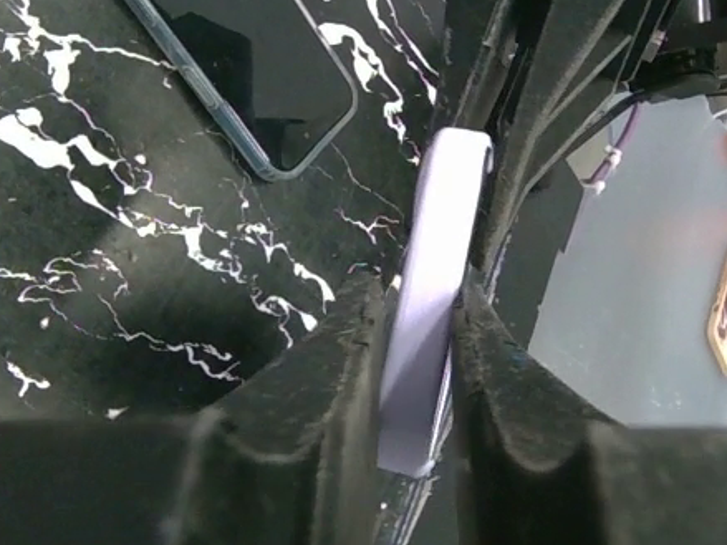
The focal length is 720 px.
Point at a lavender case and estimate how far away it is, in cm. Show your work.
Location: (436, 279)
Endpoints: (402, 475), (459, 128)
Size in the image = sqrt((459 - 402)^2 + (475 - 128)^2) = 352 px
True size: about 7.1 cm
Distance = focal length * true size / size in the image = 720 * 7.1 / 352 = 14.5 cm
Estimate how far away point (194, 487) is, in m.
0.04
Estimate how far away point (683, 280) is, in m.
0.68
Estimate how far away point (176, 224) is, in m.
0.29
